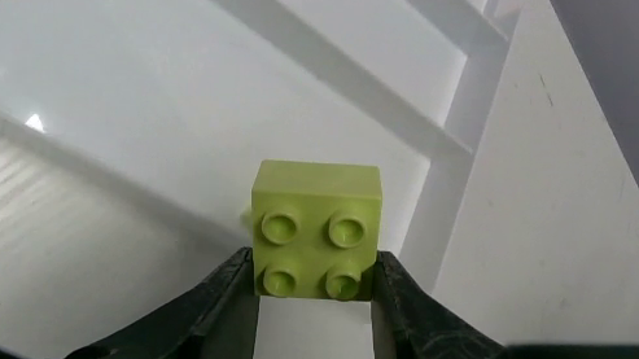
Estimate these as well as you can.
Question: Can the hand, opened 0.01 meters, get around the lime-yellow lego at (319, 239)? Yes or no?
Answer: no

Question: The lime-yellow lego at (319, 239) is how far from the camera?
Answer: It's roughly 128 millimeters from the lens.

